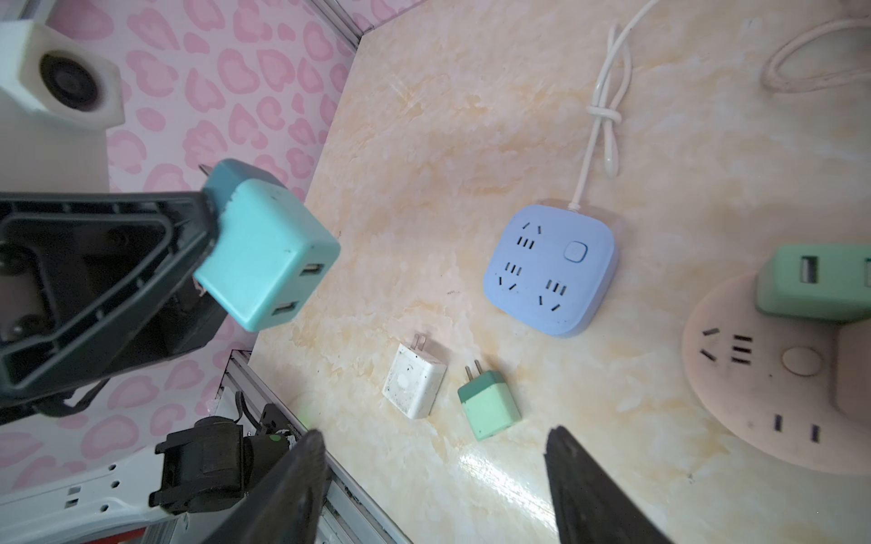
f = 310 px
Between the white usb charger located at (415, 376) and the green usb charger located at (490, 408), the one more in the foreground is the green usb charger.
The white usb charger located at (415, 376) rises 32 mm from the table.
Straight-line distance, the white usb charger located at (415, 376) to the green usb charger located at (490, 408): 85 mm.
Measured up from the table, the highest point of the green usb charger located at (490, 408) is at 27 mm.
